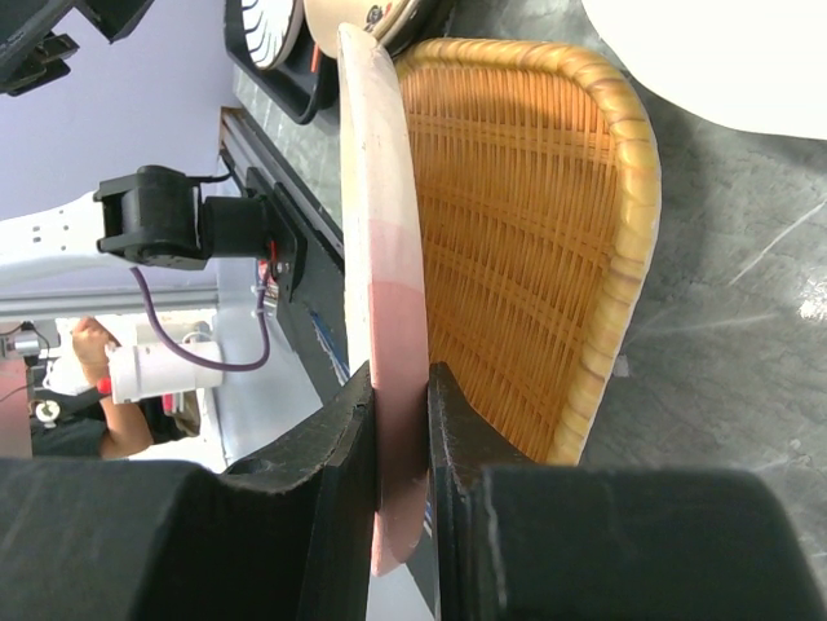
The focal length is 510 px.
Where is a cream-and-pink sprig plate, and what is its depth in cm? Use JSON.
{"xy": [379, 220], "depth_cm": 11.5}
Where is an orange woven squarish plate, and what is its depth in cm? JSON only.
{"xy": [517, 220], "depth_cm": 21.4}
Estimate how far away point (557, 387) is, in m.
0.187
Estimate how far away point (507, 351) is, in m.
0.225
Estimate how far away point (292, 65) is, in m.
0.465
